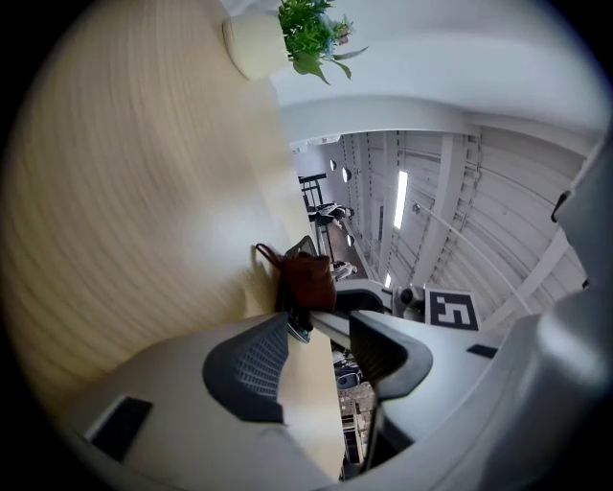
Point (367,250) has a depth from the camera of 190 inches.
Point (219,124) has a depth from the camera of 4 inches.
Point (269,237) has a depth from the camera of 8 inches.
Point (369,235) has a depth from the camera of 190 inches.
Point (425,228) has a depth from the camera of 101 inches.
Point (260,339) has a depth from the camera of 3 inches.
